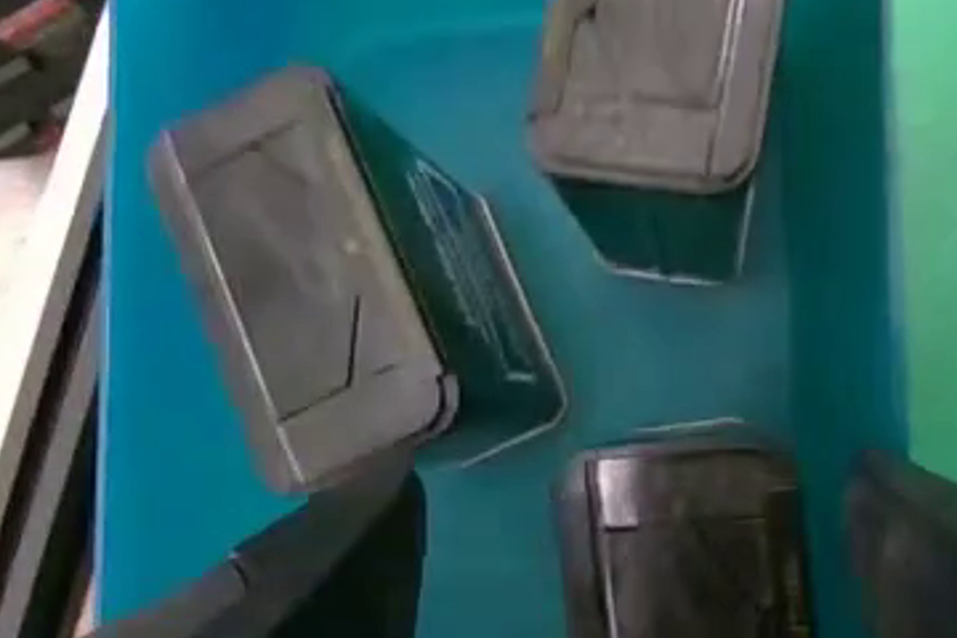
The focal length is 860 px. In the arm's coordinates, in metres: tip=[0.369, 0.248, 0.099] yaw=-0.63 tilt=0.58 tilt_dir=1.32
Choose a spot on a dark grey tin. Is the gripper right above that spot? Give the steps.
Dark grey tin: pixel (689, 612)
Where the gripper would land: (630, 490)
Offset right in the image ≈ 0.007 m
Offset up in the image ≈ -0.015 m
Image right, in the arm's axes = (cos(yaw), sin(yaw)) = (cos(-0.63), sin(-0.63)) = (0.808, -0.589)
Image up, in the arm's axes = (-sin(yaw), cos(yaw)) = (0.589, 0.808)
Move = offset right · image right + offset up · image up = 0.007 · (0.808, -0.589) + (-0.015) · (0.589, 0.808) = (-0.003, -0.016) m
Target = tip + move = (0.369, 0.248) + (-0.003, -0.016) = (0.366, 0.232) m
Length of the move = √((-0.003)² + (-0.016)²) = 0.016 m
Lined up (within 0.02 m)? 0.016 < 0.02, so yes
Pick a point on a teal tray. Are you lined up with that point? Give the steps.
Teal tray: pixel (150, 360)
Where the gripper would land: (630, 490)
Offset right in the image ≈ -0.085 m
Offset up in the image ≈ 0.023 m
Image right, in the arm's axes = (cos(yaw), sin(yaw)) = (cos(-0.63), sin(-0.63)) = (0.808, -0.589)
Image up, in the arm's axes = (-sin(yaw), cos(yaw)) = (0.589, 0.808)
Move = offset right · image right + offset up · image up = -0.085 · (0.808, -0.589) + 0.023 · (0.589, 0.808) = (-0.055, 0.069) m
Target = tip + move = (0.369, 0.248) + (-0.055, 0.069) = (0.314, 0.317) m
Length of the move = √((-0.055)² + 0.069²) = 0.088 m
Lined up (within 0.02 m)? 0.088 ≥ 0.02, so no
